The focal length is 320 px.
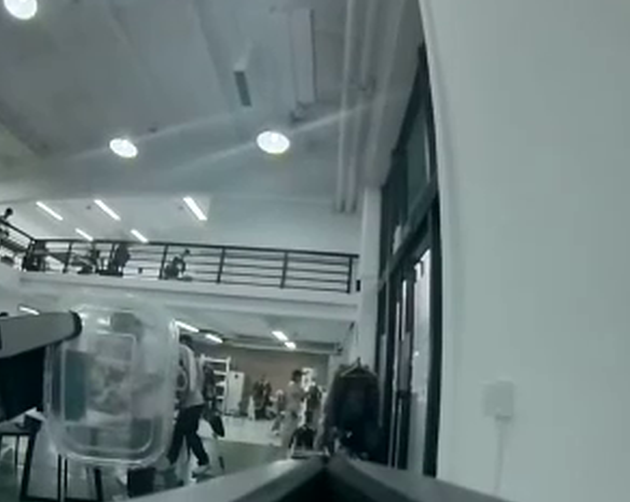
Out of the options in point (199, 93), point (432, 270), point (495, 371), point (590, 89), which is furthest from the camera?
point (199, 93)

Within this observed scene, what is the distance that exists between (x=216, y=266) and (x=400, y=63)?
4.61 meters

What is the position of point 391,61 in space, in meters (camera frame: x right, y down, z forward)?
(0.818, -2.131, 3.390)

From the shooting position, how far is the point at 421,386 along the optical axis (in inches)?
90.55

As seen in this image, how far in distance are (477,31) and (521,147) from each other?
2.081ft

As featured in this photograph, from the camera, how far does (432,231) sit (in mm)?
2312

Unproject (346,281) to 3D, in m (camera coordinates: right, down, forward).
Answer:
(0.562, 0.538, 5.833)

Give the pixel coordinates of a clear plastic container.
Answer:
(106, 384)

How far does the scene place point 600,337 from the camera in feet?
1.34

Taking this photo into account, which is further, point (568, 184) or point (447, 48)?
point (447, 48)

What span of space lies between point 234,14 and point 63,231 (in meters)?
7.58

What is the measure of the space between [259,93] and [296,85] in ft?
2.07

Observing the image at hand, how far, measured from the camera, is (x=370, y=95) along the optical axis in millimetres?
4105

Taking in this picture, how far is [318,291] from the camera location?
5.63 meters

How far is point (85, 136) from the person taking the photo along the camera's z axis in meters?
5.97

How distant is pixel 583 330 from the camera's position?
45.3 centimetres

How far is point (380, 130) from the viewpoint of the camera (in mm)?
4350

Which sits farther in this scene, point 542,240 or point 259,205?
point 259,205
